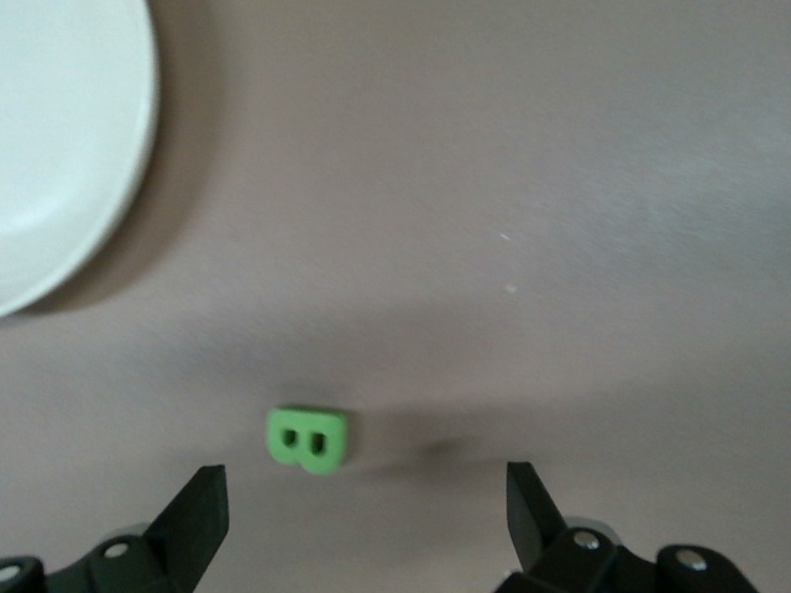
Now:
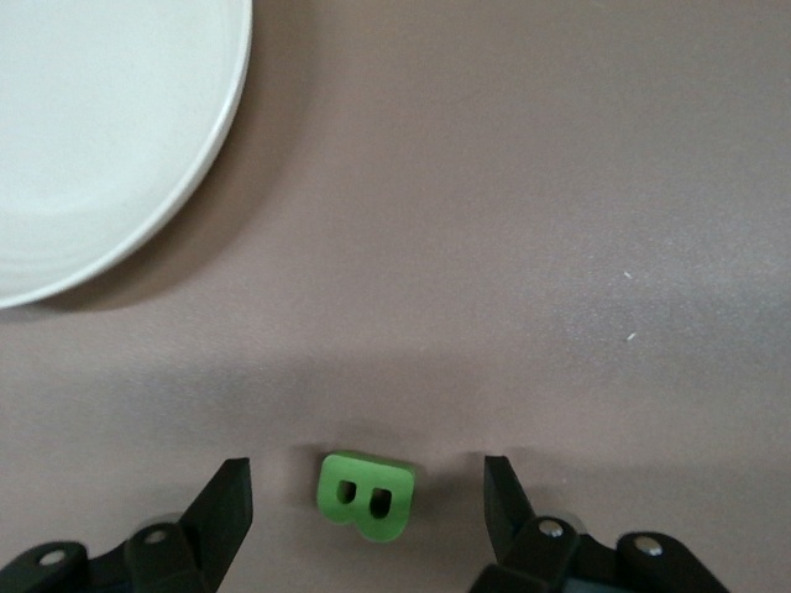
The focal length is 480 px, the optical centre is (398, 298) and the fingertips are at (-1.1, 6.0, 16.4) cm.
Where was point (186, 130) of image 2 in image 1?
[115, 141]
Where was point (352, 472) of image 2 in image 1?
[292, 422]
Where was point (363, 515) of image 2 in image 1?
[305, 455]
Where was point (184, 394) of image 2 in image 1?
[152, 374]
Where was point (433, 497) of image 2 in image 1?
[374, 436]
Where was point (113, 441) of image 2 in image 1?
[100, 419]
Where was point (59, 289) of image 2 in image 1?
[30, 300]
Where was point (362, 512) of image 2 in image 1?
[304, 452]
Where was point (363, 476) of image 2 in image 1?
[301, 424]
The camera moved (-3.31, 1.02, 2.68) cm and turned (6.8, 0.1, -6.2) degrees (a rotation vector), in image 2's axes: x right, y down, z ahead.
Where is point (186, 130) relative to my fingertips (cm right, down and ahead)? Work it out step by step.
Same point in image 1: (115, 141)
Lens distortion: small
With the camera's turn undone = (115, 141) rotated by (-6.8, -0.1, 6.2) degrees = (139, 173)
Shift in x = 139 - 186 = -47 px
Pixels from centre = 139 - 398 = -259 px
Depth = (focal length · move right - pixels from centre · move ahead) / shift = (480 · (-3.31) - (-259) · 2.68) / (-47) = (-1588.8 - (-694.12)) / (-47) = -894.68 / (-47) = 19.0 cm
Right of the camera = (x - centre x) · depth / focal length = (186 - 398) · 19.0 / 480 = -8.4 cm
Down from the camera = (y - centre y) · depth / focal length = (130 - 298) · 19.0 / 480 = -6.7 cm
Offset = (right, down, depth) - fingertips = (-8.4, -6.7, 19.0) - (-1.1, 6.0, 16.4) = (-7.3, -12.7, 2.6) cm
Would closing now pinch that exact spot? no
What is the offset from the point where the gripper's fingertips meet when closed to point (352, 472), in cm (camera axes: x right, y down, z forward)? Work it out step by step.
Same point in image 1: (292, 422)
Lens distortion: small
With the camera's turn undone = (292, 422) rotated by (-6.8, -0.1, 6.2) degrees = (271, 472)
Shift in x = 271 - 352 = -81 px
Pixels from centre = 271 - 398 = -127 px
Depth = (focal length · move right - pixels from centre · move ahead) / shift = (480 · (-3.31) - (-127) · 2.68) / (-81) = (-1588.8 - (-340.36)) / (-81) = -1248.44 / (-81) = 15.4 cm
Right of the camera = (x - centre x) · depth / focal length = (352 - 398) · 15.4 / 480 = -1.5 cm
Down from the camera = (y - centre y) · depth / focal length = (472 - 298) · 15.4 / 480 = 5.6 cm
Offset = (right, down, depth) - fingertips = (-1.5, 5.6, 15.4) - (-1.1, 6.0, 16.4) = (-0.4, -0.4, -1.0) cm
Would closing now pinch that exact spot? yes
